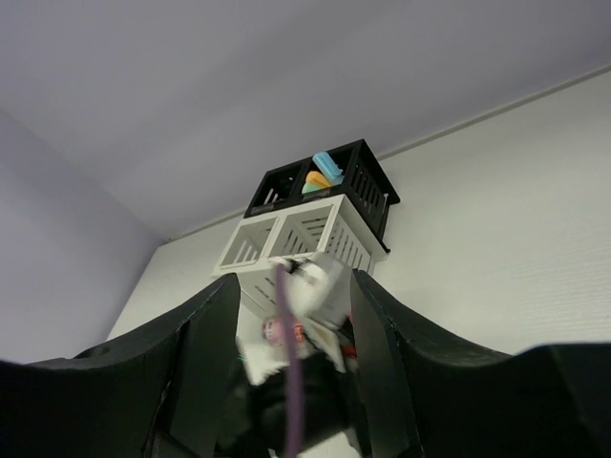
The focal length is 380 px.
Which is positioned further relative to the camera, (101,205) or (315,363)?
(101,205)

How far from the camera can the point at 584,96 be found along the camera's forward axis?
523mm

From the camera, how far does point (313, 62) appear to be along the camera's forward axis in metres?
0.644

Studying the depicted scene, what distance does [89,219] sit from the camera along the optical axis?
0.915 metres

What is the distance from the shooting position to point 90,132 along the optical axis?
0.838m

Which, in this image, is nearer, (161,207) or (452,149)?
(452,149)

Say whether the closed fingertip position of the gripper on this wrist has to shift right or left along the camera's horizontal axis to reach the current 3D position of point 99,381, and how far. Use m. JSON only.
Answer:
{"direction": "left", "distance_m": 0.022}

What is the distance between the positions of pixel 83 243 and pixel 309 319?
845 mm

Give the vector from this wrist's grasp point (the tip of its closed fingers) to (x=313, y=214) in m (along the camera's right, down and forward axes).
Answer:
(0.013, -0.042, 0.336)

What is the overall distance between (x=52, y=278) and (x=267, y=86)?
2.031 feet

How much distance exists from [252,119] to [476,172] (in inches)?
16.91

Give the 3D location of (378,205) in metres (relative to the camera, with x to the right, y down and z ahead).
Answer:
(0.105, -0.038, 0.557)

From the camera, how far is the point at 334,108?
2.297 feet

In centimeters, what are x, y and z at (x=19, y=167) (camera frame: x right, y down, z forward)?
(-63.3, -14.1, 82.0)

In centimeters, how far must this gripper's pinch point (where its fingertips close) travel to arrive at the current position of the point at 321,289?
8.6

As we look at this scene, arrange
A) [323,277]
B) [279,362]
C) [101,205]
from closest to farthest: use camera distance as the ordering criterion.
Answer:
[323,277], [279,362], [101,205]

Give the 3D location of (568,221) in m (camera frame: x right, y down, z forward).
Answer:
(0.290, -0.011, 0.414)

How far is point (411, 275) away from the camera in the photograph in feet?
1.604

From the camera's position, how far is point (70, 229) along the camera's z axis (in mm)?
872

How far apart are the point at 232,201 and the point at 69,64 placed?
0.427 meters

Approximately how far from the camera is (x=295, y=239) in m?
0.509

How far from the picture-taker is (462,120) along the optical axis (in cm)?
67.0

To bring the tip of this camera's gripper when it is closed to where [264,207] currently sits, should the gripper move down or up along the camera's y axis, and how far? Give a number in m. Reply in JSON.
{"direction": "up", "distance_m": 0.055}

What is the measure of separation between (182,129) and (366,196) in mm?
466

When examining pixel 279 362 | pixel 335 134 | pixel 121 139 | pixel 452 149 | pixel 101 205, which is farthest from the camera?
pixel 101 205

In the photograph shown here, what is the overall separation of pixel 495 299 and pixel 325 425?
0.828 feet

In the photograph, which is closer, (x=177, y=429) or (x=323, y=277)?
(x=177, y=429)
